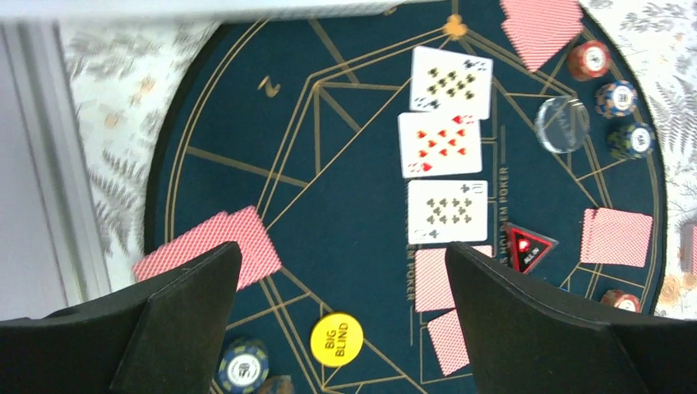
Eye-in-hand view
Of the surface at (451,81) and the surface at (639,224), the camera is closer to the surface at (451,81).
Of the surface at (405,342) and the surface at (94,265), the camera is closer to the surface at (94,265).
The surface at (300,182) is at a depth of 32.4 cm.
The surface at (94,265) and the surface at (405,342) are 29.0 cm apart.
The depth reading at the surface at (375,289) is 34.5 cm.
